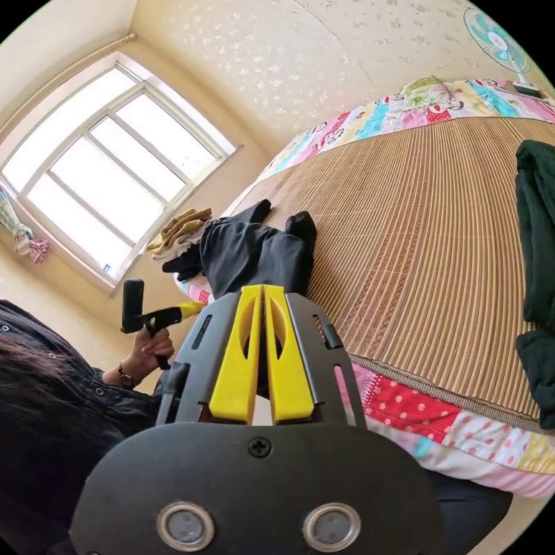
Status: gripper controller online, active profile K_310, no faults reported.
camera to the mat located at column 431, row 243 distance pls
Roughly is fine.

Measured from the camera, the mat located at column 431, row 243 is 29 cm away.

I'd like the distance from the camera to the spot at column 128, row 257. Roughly is fine.

From where the picture was taken, the spot at column 128, row 257 is about 155 cm away.

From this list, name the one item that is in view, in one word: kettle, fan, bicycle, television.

Fan

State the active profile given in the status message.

The active profile is K_310.

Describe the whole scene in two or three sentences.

A wide fisheye view shows a bedroom with a bed covered by a brown slatted mat over colorful patterned bedding, with dark clothes lying on it. A black and yellow gripper fills the foreground, and a person in dark clothing at the left holds a similar device. A bright window is on the left wall, and a fan stands in the upper right.

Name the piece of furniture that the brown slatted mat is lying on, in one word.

Bed

The spot at column 131, row 200 and the spot at column 307, row 160: which one is nearer to the camera?

Of the spot at column 131, row 200 and the spot at column 307, row 160, the one in front from the camera's view is the spot at column 307, row 160.

